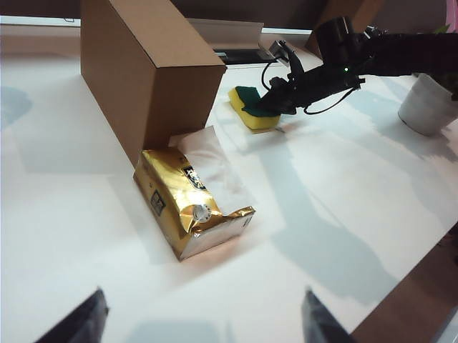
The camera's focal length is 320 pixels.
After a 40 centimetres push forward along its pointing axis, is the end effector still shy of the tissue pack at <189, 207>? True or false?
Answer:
False
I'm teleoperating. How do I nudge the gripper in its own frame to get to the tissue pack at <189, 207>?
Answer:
Left: 4.6 centimetres, down: 13.6 centimetres, forward: 24.0 centimetres
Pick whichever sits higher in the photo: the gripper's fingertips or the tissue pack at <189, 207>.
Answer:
The tissue pack at <189, 207>
